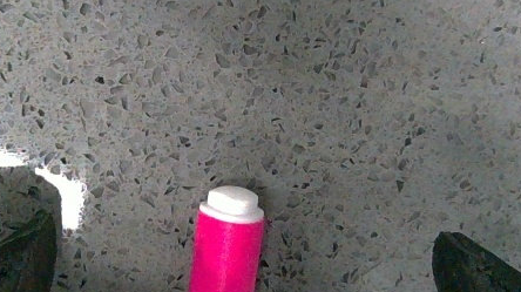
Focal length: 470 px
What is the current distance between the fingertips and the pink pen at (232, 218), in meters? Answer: Around 0.006 m.
